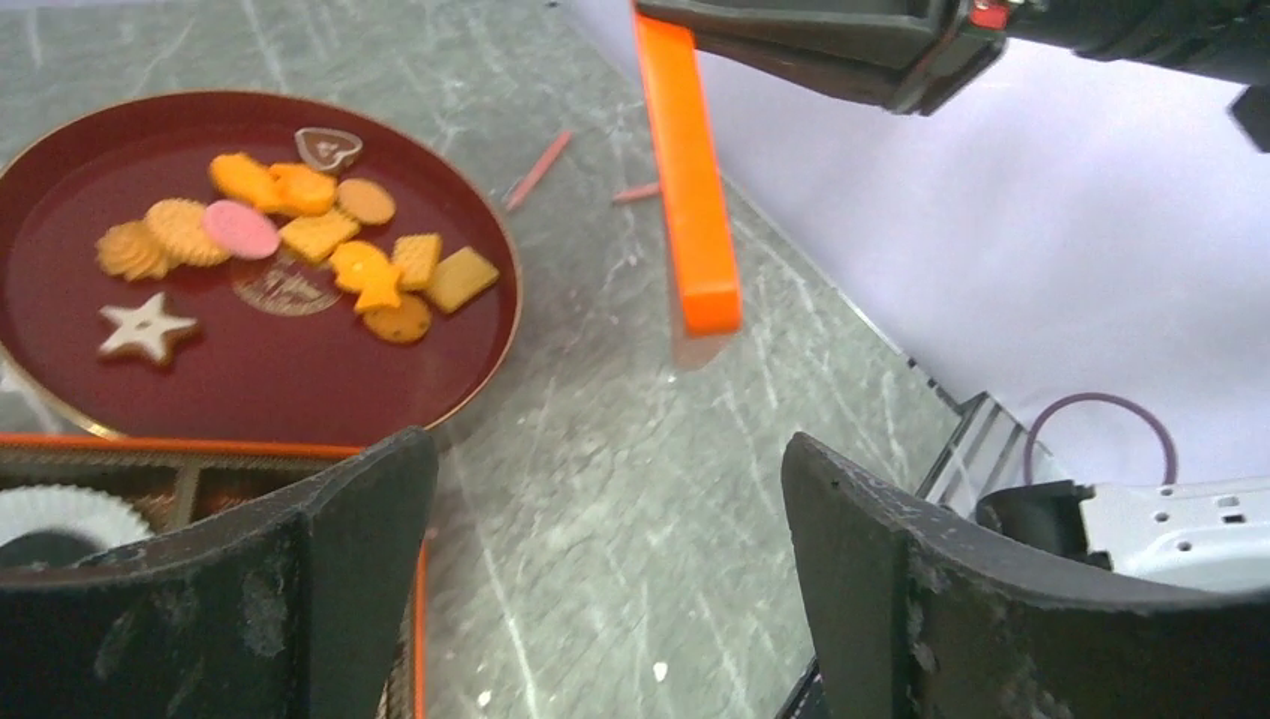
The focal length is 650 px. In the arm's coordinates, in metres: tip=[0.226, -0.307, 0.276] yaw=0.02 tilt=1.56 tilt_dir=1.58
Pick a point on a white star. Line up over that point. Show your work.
White star: at (143, 325)
Where the gripper would land: (415, 678)
Offset right in the image ~ -0.188 m
Offset up in the image ~ 0.160 m
Image right, in the arm's axes = (cos(yaw), sin(yaw)) = (cos(0.02), sin(0.02)) = (1.000, 0.020)
Image up, in the arm's axes = (-sin(yaw), cos(yaw)) = (-0.020, 1.000)
Move = offset right * image right + offset up * image up = -0.188 * (1.000, 0.020) + 0.160 * (-0.020, 1.000) = (-0.191, 0.156) m
Target = tip + move = (0.226, -0.307) + (-0.191, 0.156) = (0.035, -0.151) m
Distance to move = sqrt((-0.191)**2 + 0.156**2) = 0.247 m
Already lined up (within 0.02 m)? 0.247 >= 0.02, so no
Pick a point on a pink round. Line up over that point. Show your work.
Pink round: at (240, 228)
Where the gripper would land: (415, 678)
Offset right in the image ~ -0.166 m
Offset up in the image ~ 0.241 m
Image right, in the arm's axes = (cos(yaw), sin(yaw)) = (cos(0.02), sin(0.02)) = (1.000, 0.020)
Image up, in the arm's axes = (-sin(yaw), cos(yaw)) = (-0.020, 1.000)
Move = offset right * image right + offset up * image up = -0.166 * (1.000, 0.020) + 0.241 * (-0.020, 1.000) = (-0.171, 0.238) m
Target = tip + move = (0.226, -0.307) + (-0.171, 0.238) = (0.055, -0.069) m
Distance to move = sqrt((-0.171)**2 + 0.238**2) = 0.293 m
Already lined up (within 0.02 m)? 0.293 >= 0.02, so no
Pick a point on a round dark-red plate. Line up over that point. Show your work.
Round dark-red plate: at (283, 375)
Where the gripper would land: (415, 678)
Offset right in the image ~ -0.113 m
Offset up in the image ~ 0.155 m
Image right, in the arm's axes = (cos(yaw), sin(yaw)) = (cos(0.02), sin(0.02)) = (1.000, 0.020)
Image up, in the arm's axes = (-sin(yaw), cos(yaw)) = (-0.020, 1.000)
Move = offset right * image right + offset up * image up = -0.113 * (1.000, 0.020) + 0.155 * (-0.020, 1.000) = (-0.116, 0.153) m
Target = tip + move = (0.226, -0.307) + (-0.116, 0.153) = (0.110, -0.154) m
Distance to move = sqrt((-0.116)**2 + 0.153**2) = 0.192 m
Already lined up (within 0.02 m)? 0.192 >= 0.02, so no
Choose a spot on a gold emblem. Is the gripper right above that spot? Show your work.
Gold emblem: at (276, 283)
Where the gripper would land: (415, 678)
Offset right in the image ~ -0.138 m
Offset up in the image ~ 0.219 m
Image right, in the arm's axes = (cos(yaw), sin(yaw)) = (cos(0.02), sin(0.02)) = (1.000, 0.020)
Image up, in the arm's axes = (-sin(yaw), cos(yaw)) = (-0.020, 1.000)
Move = offset right * image right + offset up * image up = -0.138 * (1.000, 0.020) + 0.219 * (-0.020, 1.000) = (-0.142, 0.216) m
Target = tip + move = (0.226, -0.307) + (-0.142, 0.216) = (0.084, -0.091) m
Distance to move = sqrt((-0.142)**2 + 0.216**2) = 0.258 m
Lined up (within 0.02 m)? 0.258 >= 0.02, so no
